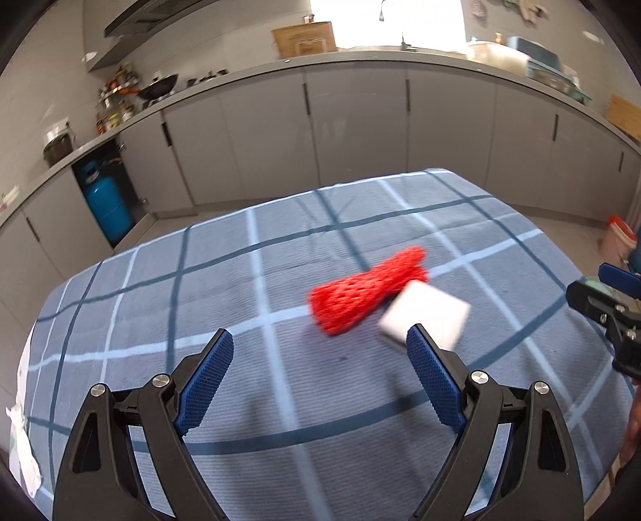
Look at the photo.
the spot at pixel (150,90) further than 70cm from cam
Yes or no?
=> yes
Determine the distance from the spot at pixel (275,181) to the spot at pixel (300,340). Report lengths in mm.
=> 1164mm
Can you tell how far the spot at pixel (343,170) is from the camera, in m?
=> 1.130m
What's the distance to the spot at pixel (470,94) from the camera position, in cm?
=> 72.7cm
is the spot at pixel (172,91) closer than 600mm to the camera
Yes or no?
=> no
